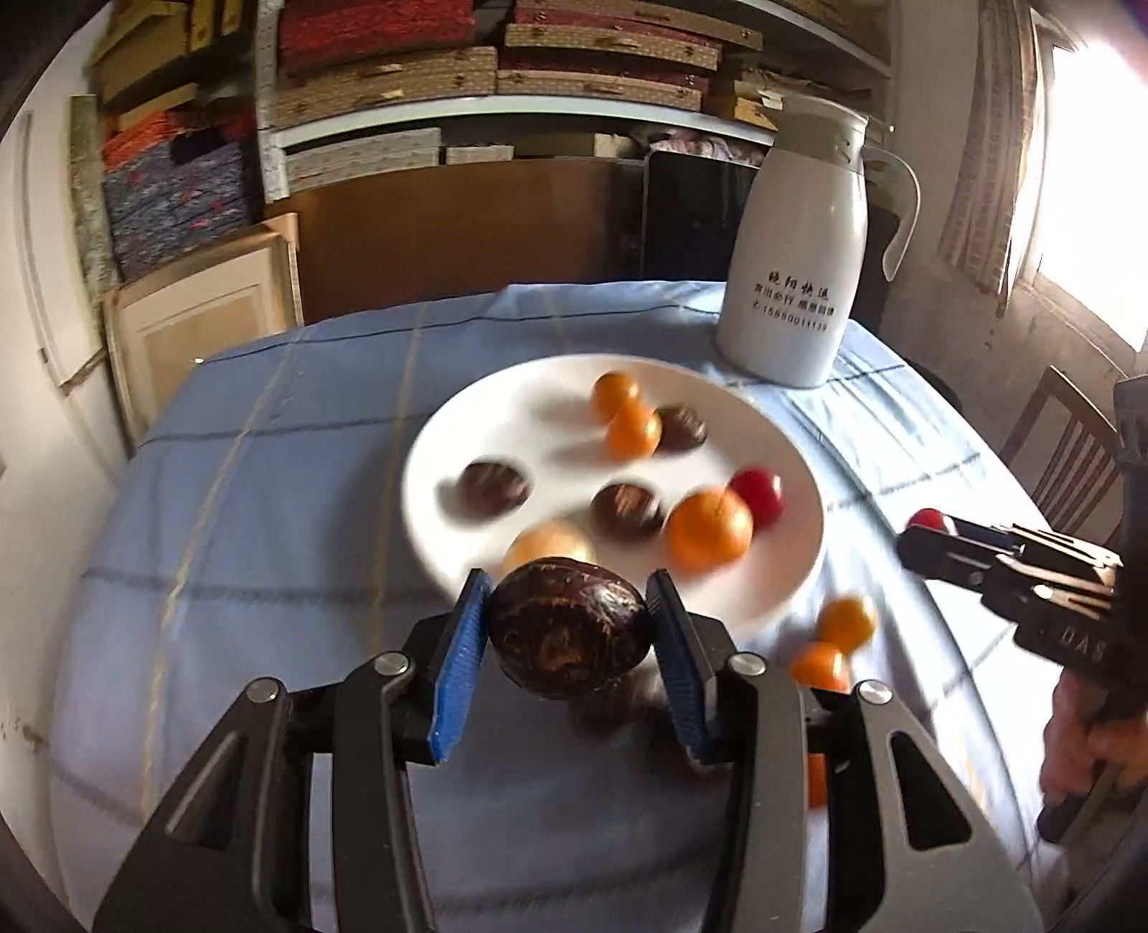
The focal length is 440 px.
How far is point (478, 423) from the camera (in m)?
0.305
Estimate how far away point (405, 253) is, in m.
0.927
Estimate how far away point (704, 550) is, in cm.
21.6
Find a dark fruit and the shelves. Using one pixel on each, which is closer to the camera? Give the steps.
Dark fruit: at (567, 634), depth ≈ 10.6 cm
Shelves: at (478, 109), depth ≈ 75.8 cm
Comparison: 10.6 < 75.8
Answer: dark fruit
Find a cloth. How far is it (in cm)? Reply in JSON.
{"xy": [286, 445], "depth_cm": 31.1}
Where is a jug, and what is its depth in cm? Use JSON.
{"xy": [793, 251], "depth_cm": 32.9}
